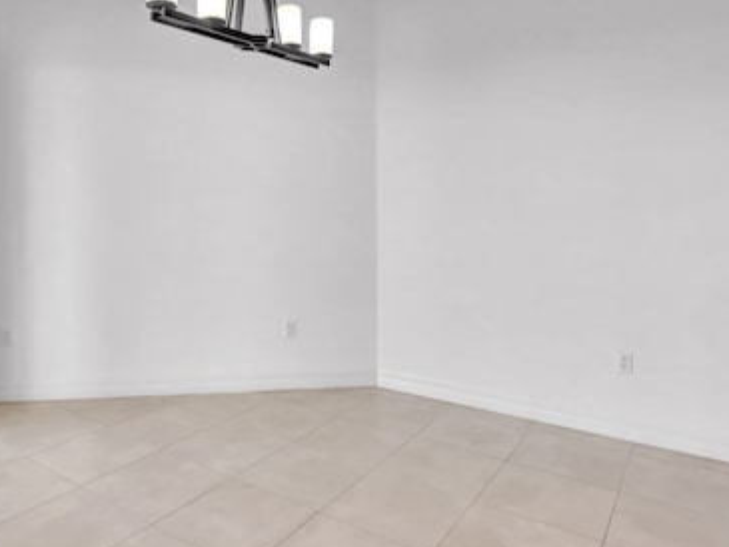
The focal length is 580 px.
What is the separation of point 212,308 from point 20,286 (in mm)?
1280

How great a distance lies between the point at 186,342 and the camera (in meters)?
3.93

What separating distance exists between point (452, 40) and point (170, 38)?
1.90 m

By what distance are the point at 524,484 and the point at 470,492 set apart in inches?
11.5

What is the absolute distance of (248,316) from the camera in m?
4.04

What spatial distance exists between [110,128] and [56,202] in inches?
24.1

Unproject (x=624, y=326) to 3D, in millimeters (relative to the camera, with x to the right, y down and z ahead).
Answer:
(1406, 271, 3542)

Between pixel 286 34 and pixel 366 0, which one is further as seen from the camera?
pixel 366 0

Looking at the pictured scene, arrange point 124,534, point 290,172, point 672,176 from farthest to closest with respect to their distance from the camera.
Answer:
point 290,172 > point 672,176 > point 124,534

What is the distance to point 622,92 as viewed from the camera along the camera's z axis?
11.2 feet

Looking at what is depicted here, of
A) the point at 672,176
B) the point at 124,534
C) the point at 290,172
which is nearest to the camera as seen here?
the point at 124,534

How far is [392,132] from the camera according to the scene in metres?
4.10

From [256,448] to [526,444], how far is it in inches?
58.0

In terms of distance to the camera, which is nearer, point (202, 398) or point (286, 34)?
point (286, 34)

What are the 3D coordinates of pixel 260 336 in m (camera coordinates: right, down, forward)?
(-0.75, 0.43, 4.08)

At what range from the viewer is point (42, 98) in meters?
3.46

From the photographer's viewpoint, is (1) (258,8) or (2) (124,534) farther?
(1) (258,8)

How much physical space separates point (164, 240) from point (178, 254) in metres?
0.14

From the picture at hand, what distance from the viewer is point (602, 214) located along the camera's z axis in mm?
3534

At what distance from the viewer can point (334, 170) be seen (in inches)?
161

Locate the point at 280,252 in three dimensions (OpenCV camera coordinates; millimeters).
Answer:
(-608, -155, 4051)

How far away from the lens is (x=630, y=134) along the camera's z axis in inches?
135

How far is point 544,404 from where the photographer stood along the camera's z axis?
3812mm
